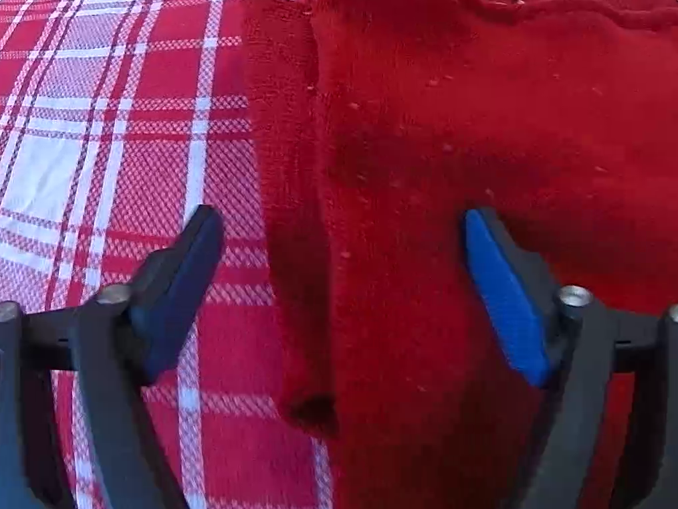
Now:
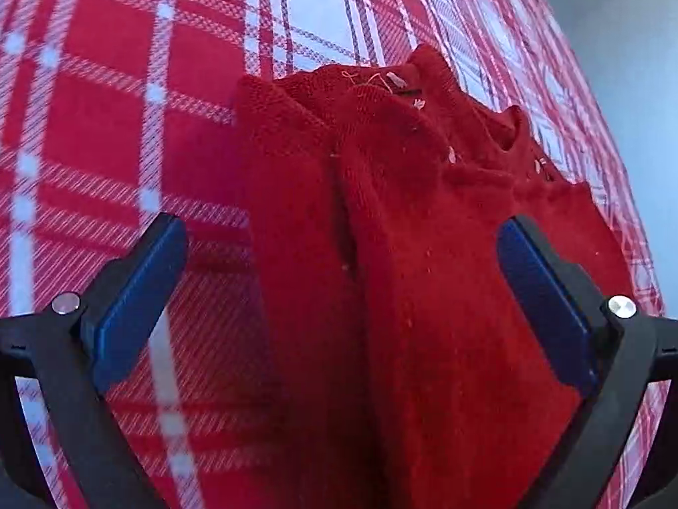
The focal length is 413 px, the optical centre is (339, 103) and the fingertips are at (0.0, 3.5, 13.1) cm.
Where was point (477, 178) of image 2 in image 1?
[536, 10]
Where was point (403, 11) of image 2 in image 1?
out of view
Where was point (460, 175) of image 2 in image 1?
[508, 11]
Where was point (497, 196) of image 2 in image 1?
[576, 23]
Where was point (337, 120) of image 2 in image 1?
out of view
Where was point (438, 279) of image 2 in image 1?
[462, 95]
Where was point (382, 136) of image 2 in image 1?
out of view
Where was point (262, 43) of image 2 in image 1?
out of view
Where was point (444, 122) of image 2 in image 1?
out of view
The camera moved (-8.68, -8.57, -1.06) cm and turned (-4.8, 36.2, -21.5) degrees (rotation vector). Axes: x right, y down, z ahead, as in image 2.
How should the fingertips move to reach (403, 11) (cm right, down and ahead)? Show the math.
Same point in image 1: out of view, so can't triangulate
Estimated depth ≈ 29.1 cm
Right of the camera = (x - centre x) · depth / focal length = (403 - 339) · 29.1 / 413 = 4.5 cm
Down from the camera = (y - centre y) · depth / focal length = (11 - 103) · 29.1 / 413 = -6.5 cm
Offset = (right, down, depth) - fingertips = (4.5, -6.5, 29.1) - (0.0, 3.5, 13.1) = (4.5, -10.0, 16.0) cm
Between the fingers? no
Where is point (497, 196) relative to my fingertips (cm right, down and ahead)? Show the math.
Same point in image 1: (576, 23)
Lens distortion: too large to triangulate
Estimated depth ≈ 22.1 cm
Right of the camera ≈ 9.1 cm
Down from the camera ≈ 5.4 cm
Offset = (right, down, depth) - fingertips = (9.1, 5.4, 22.1) - (0.0, 3.5, 13.1) = (9.1, 1.9, 9.0) cm
Between the fingers? no
